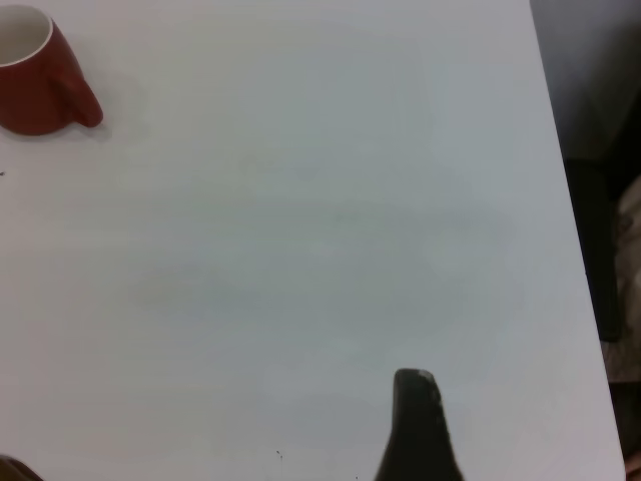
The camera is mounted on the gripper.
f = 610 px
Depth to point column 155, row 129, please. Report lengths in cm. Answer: 58.3
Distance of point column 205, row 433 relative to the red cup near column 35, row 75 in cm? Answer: 32.4
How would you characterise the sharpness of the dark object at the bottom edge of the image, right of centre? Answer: It is somewhat blurred.
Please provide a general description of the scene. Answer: The image shows a largely empty, pale tabletop viewed from above, with a red mug with a white interior partly visible in the upper left corner. Dark objects, possibly parts of a gripper, intrude at the bottom edge. Beyond the table's right edge, a darker area is visible.
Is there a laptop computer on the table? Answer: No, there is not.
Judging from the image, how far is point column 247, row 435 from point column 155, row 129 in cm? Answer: 30.2
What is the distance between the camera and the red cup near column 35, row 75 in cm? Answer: 51.2
